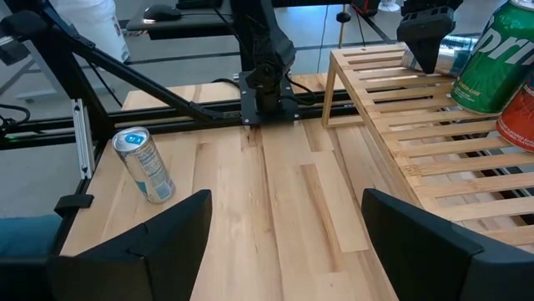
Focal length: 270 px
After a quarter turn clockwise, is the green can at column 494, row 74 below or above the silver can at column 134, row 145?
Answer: below
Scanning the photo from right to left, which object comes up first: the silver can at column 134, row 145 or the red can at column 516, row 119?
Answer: the red can
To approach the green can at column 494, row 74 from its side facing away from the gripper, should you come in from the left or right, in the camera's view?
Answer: right
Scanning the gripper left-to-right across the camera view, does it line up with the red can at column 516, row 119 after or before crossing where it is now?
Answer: after
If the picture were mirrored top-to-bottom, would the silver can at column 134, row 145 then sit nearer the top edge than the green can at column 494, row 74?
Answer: yes
